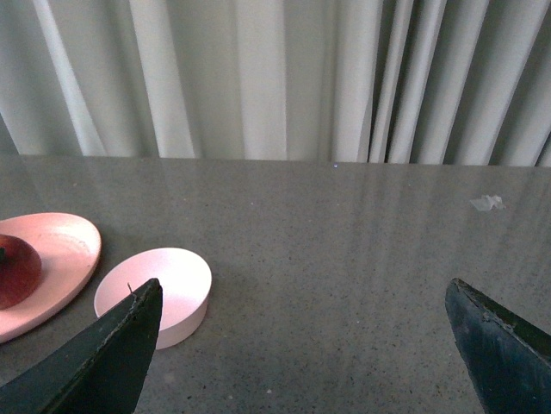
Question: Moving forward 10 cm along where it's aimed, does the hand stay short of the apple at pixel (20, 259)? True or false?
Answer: True

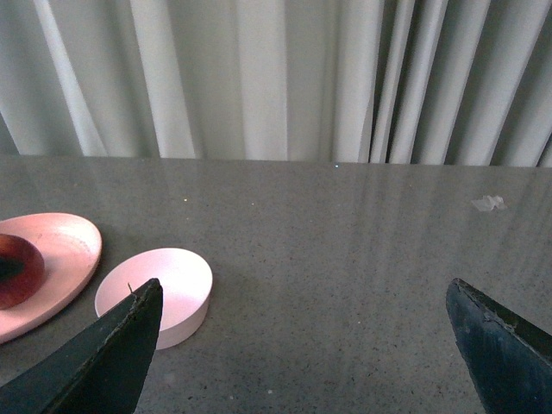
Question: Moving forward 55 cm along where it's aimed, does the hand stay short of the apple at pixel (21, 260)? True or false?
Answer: False

